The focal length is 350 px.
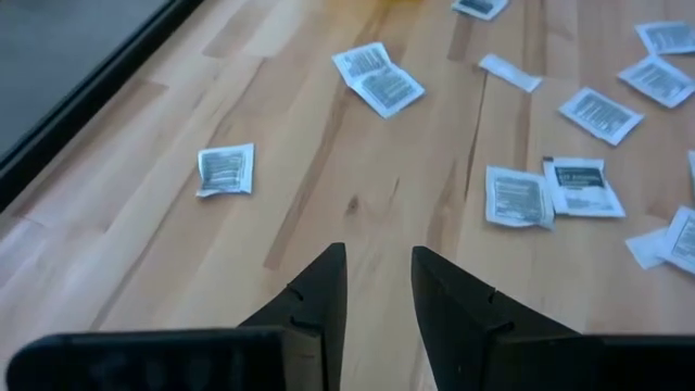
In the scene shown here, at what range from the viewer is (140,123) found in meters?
0.336

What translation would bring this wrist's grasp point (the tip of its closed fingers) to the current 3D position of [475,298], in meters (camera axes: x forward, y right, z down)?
(-0.038, 0.015, 0.001)

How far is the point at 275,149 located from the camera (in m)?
0.312

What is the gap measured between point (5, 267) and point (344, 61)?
337 mm

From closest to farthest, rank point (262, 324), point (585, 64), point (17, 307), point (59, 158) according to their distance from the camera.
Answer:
1. point (262, 324)
2. point (17, 307)
3. point (59, 158)
4. point (585, 64)

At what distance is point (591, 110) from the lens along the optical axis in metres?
0.320

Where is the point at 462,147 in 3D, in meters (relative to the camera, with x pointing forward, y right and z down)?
(0.305, 0.097, -0.045)

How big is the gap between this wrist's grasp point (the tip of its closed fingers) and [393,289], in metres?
0.141

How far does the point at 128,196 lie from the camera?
0.956ft

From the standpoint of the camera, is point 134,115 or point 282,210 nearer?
point 282,210

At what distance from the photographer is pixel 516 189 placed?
27.9cm

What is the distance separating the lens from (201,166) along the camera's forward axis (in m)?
0.304

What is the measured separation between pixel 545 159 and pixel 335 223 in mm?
185

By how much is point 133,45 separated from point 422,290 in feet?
1.393

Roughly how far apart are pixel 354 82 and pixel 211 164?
159mm

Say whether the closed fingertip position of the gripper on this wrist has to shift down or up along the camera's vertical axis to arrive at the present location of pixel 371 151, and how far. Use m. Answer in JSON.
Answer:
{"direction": "up", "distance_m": 0.060}

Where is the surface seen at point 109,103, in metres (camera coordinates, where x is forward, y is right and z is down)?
(0.351, -0.244, -0.096)

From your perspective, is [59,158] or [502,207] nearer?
[502,207]

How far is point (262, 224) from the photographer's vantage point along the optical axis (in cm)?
27.3

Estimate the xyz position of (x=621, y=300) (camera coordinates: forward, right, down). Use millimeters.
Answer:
(231, 180, 68)

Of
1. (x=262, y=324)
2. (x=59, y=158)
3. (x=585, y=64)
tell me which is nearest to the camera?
(x=262, y=324)

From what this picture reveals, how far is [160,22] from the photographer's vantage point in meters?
0.397

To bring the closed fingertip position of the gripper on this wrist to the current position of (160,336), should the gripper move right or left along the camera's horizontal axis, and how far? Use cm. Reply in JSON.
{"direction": "left", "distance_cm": 3.0}

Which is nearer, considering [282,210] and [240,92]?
[282,210]

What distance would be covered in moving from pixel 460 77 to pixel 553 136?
0.105 metres

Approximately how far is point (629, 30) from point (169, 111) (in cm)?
49.3

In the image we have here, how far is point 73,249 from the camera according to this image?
0.267 m
